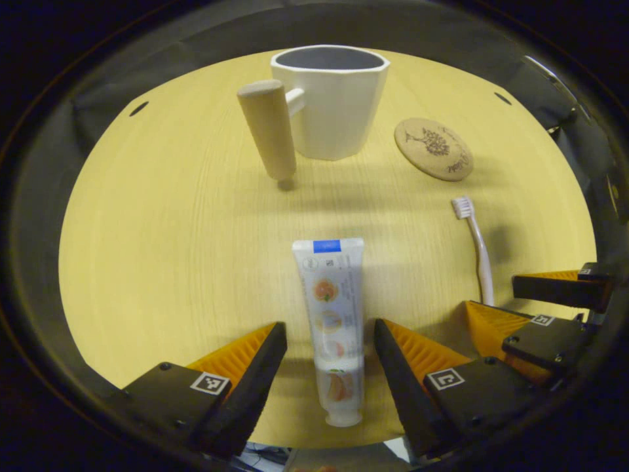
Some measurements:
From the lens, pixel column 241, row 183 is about 19 cm away.
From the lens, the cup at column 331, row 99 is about 12 cm away.
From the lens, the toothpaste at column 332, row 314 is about 14 cm away.
